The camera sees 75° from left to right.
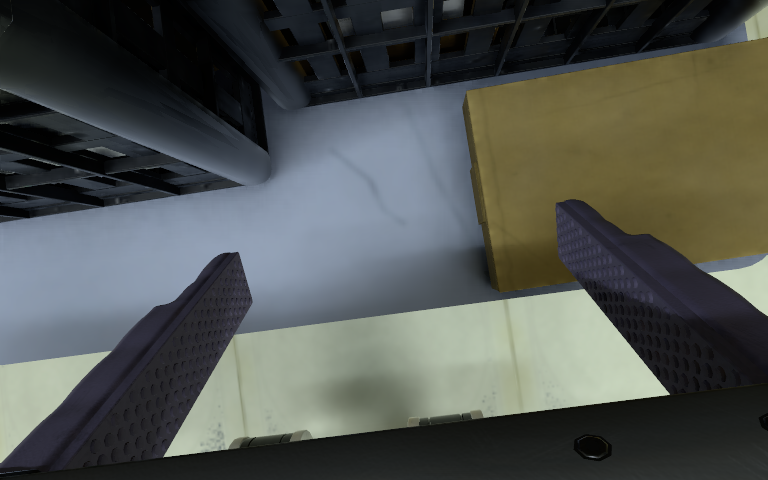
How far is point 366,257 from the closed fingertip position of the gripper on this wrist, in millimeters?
145

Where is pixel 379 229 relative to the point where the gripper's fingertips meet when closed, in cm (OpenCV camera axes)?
(-0.9, -1.3, 14.4)

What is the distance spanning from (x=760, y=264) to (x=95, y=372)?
124.9 cm

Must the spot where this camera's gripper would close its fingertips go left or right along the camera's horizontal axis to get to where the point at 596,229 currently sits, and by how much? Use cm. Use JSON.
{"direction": "right", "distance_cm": 6.4}

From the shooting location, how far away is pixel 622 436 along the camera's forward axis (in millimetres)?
68

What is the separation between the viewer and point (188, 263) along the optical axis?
1.187ft

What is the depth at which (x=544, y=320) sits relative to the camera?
1.07 m

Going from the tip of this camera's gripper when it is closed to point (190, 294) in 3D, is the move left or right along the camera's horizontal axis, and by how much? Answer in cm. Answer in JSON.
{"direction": "left", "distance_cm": 7.1}

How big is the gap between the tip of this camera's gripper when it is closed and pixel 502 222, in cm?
12.4

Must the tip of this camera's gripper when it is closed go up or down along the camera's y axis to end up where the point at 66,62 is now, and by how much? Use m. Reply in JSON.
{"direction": "up", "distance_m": 0.059}

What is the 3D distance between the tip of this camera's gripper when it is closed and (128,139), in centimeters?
12.7

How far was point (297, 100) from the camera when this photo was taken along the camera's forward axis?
13.37 inches

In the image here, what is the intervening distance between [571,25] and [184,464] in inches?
12.30

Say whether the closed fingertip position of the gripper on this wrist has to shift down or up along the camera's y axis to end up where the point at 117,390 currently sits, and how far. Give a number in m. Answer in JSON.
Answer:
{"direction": "down", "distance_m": 0.031}

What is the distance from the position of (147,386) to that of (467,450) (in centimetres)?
9.5

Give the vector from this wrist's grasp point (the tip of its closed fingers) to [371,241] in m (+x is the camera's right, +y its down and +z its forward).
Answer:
(-0.014, -0.005, 0.144)

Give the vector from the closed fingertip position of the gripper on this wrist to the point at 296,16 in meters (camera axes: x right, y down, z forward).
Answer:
(-0.048, -0.114, 0.036)

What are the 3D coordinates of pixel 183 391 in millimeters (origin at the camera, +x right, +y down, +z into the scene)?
(-58, 44, 147)

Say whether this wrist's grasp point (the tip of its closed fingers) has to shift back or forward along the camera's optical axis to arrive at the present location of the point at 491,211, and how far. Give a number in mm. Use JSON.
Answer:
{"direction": "forward", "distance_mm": 104}

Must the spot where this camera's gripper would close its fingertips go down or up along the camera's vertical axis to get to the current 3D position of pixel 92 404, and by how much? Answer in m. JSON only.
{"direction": "down", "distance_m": 0.032}
